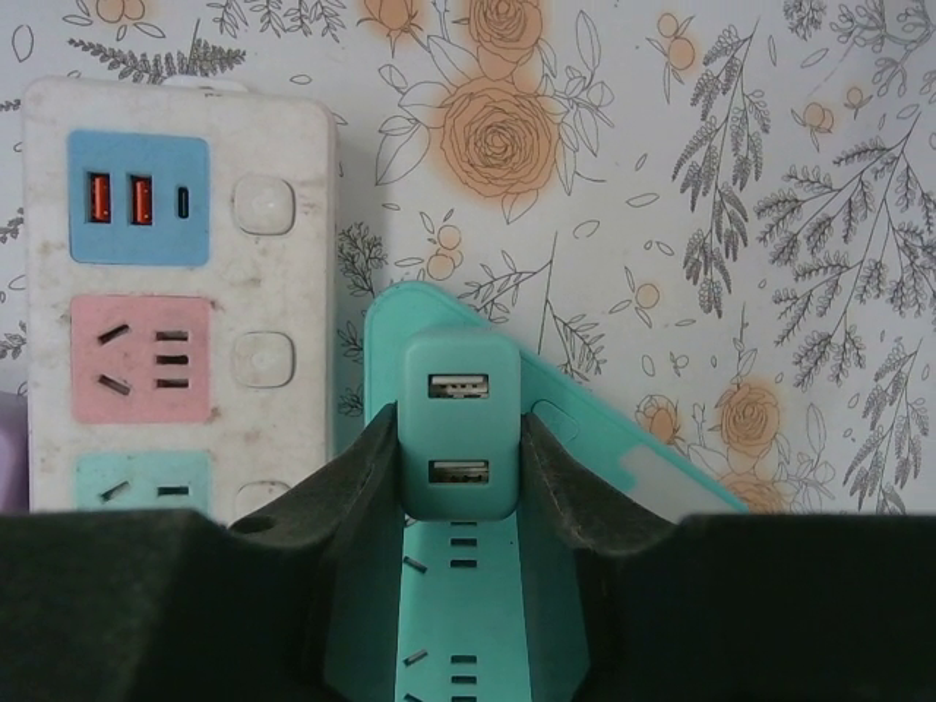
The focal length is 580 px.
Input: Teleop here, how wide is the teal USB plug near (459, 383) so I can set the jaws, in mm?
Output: Close to 25 millimetres.
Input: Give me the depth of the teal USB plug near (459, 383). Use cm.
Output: It's about 12.0 centimetres away.
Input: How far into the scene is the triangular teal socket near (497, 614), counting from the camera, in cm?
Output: The camera is 16.6 centimetres from the triangular teal socket near (497, 614).
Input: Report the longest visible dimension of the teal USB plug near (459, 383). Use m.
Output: 0.040 metres end to end.
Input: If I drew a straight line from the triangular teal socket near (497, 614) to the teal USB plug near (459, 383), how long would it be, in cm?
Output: Somewhere around 8.4 centimetres.
